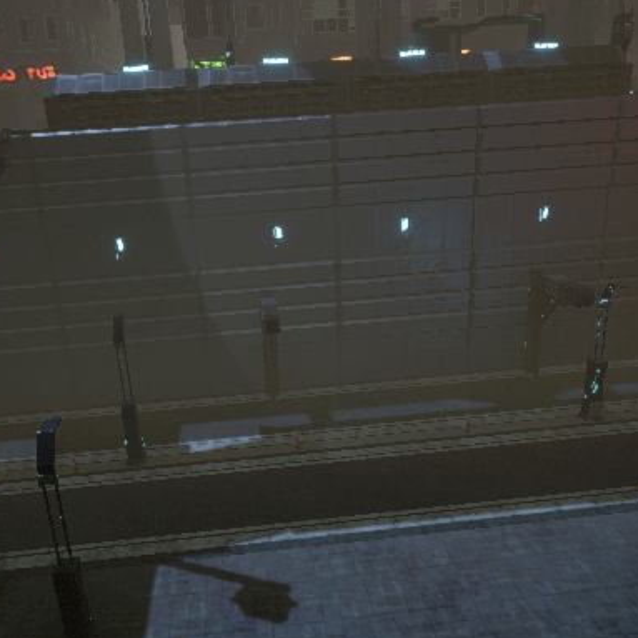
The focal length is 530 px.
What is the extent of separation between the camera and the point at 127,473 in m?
19.0

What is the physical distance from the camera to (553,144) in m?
22.8

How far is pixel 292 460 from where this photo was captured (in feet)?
64.5

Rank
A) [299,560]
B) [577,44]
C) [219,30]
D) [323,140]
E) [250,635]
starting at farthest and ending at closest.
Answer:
1. [219,30]
2. [577,44]
3. [323,140]
4. [299,560]
5. [250,635]

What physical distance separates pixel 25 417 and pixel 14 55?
794 inches

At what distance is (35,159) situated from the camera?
19819mm

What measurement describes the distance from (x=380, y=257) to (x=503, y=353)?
7.80m

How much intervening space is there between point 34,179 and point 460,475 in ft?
63.4

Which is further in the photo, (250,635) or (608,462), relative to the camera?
(608,462)

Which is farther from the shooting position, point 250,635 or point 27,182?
point 27,182

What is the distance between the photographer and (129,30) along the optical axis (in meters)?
22.4

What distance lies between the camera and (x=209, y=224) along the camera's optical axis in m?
21.8

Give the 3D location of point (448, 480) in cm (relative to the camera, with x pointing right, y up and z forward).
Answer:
(422, -529, 1851)

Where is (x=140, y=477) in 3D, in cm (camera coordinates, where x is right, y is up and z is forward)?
(-640, -557, 1883)

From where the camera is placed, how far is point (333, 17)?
29695mm

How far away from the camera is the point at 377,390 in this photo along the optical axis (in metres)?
24.6

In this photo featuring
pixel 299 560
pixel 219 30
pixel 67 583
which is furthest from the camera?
pixel 219 30

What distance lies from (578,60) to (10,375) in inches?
1089

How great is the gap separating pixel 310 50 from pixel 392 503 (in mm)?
24801

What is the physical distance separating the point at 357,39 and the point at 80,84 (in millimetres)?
12572

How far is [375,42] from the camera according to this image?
2426 centimetres

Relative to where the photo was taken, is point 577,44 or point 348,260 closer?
point 348,260

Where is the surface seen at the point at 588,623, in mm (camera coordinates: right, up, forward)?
(6216, -7055, 13502)
